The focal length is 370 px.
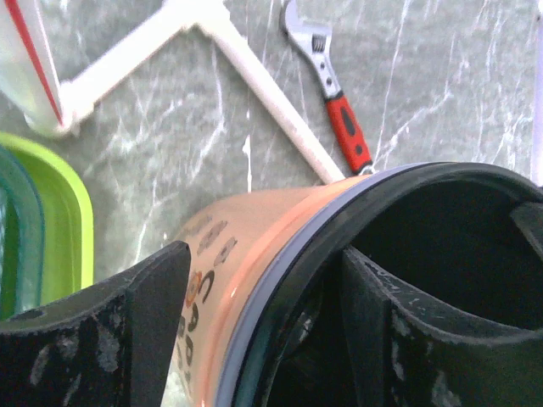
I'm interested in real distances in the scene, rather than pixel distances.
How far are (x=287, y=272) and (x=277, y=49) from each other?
1.224ft

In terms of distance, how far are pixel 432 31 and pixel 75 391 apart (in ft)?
2.091

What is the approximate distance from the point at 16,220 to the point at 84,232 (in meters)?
0.048

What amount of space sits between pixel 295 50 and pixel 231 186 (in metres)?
0.187

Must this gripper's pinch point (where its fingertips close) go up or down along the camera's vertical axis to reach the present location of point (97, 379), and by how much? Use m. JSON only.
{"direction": "down", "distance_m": 0.018}

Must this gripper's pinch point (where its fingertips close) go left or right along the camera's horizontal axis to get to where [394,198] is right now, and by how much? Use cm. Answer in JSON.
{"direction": "right", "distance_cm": 5.5}

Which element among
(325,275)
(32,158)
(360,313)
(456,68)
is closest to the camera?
(360,313)

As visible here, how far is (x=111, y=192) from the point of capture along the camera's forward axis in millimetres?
365

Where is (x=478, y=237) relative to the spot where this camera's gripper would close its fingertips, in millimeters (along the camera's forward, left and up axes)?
(86, -139, -4)

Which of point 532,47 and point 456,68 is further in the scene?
point 532,47

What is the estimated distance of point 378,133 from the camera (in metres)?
0.519

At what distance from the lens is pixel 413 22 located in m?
0.536

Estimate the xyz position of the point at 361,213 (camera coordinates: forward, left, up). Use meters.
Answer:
(0.142, -0.035, -0.004)

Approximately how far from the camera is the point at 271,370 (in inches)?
4.72

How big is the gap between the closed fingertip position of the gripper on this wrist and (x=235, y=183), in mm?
281

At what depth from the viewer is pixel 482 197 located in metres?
0.210

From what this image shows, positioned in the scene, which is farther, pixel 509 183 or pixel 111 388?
pixel 509 183

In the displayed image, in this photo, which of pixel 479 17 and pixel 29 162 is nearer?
pixel 29 162

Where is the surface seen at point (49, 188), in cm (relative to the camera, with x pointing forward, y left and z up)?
(28.1, 17.0, 1.1)

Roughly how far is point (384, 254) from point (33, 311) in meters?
0.226

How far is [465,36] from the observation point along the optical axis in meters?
0.590

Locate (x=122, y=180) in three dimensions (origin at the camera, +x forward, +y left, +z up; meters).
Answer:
(0.369, 0.149, 0.024)

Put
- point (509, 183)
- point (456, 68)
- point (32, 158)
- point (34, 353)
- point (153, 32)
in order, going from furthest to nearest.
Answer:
point (456, 68) → point (153, 32) → point (32, 158) → point (509, 183) → point (34, 353)

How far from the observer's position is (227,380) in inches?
4.80

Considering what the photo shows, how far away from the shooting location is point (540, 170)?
0.727 m

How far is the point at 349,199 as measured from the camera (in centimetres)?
14.6

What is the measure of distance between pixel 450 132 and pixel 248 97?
35.8 cm
